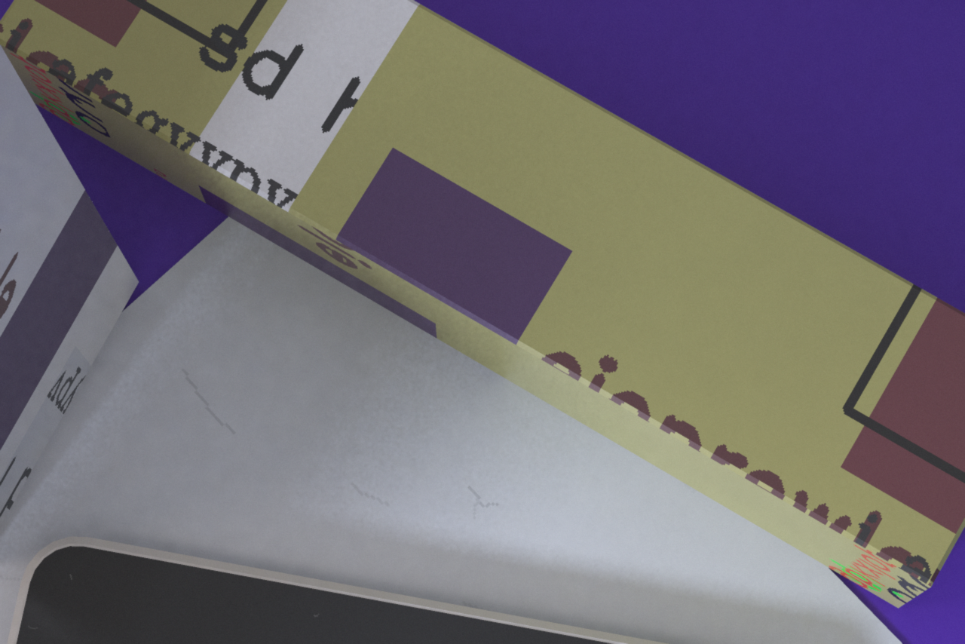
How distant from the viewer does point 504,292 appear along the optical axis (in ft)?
1.440

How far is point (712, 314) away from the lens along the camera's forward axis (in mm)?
438

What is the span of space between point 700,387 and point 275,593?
3.44 inches

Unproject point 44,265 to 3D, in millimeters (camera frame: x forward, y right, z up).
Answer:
(410, -72, 9)

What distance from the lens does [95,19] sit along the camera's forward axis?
1.476ft

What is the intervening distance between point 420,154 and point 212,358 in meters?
0.062

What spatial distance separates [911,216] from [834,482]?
7.2 cm

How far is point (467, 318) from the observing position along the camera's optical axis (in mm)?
441

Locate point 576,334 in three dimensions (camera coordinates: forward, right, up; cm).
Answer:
(43.7, 1.6, -0.2)

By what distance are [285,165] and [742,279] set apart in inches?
3.30

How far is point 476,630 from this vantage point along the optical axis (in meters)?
0.454

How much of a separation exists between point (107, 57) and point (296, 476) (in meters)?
0.086

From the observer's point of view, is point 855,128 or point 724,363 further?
point 855,128

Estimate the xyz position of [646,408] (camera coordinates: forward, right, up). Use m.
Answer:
(0.434, 0.029, -0.015)

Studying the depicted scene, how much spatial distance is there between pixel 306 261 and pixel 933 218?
0.121 meters

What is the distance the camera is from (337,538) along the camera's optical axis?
0.466 m

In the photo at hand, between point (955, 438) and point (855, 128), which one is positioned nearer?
point (955, 438)

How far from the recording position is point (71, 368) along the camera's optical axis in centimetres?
45.9

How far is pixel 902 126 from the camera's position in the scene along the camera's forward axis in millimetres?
484

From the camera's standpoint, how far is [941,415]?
43.4cm
